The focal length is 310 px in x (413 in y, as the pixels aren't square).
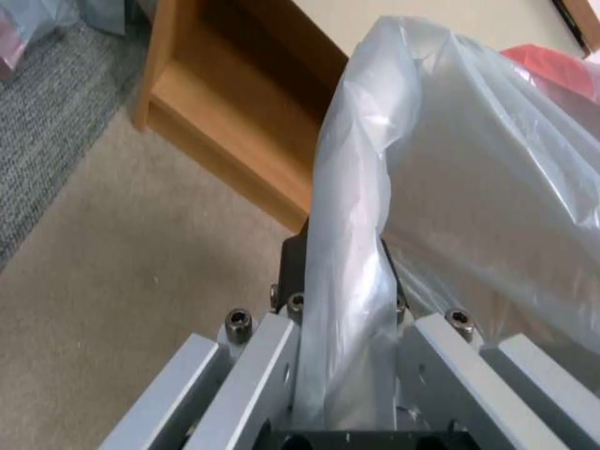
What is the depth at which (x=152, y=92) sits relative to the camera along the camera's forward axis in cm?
42.7

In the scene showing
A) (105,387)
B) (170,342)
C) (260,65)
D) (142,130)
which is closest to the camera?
(105,387)

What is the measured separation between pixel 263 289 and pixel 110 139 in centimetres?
28.0

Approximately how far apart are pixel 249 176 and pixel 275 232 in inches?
3.67

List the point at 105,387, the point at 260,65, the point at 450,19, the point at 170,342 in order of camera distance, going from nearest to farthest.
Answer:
the point at 450,19
the point at 105,387
the point at 170,342
the point at 260,65

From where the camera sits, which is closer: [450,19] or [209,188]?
[450,19]

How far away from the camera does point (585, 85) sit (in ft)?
0.313

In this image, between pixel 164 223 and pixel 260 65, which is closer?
pixel 164 223

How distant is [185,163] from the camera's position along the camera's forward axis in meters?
0.494

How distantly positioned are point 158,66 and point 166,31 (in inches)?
1.87

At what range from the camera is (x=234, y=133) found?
48.7 cm

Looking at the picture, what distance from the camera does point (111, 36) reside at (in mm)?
504

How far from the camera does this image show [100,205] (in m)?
0.404

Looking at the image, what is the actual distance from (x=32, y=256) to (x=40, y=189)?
0.223 feet

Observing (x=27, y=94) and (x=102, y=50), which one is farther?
(x=102, y=50)

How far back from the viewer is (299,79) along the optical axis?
0.644 meters

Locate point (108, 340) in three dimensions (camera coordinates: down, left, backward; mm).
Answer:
(102, 224, -357)

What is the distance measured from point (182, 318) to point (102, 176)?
182mm

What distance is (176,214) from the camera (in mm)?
457

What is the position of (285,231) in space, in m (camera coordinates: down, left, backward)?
(0.010, 0.027, -0.565)

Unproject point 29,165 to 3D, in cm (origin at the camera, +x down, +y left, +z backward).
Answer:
(-5.4, 33.5, -37.7)

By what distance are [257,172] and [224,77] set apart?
14.2 cm

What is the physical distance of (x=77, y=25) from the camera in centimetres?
47.7
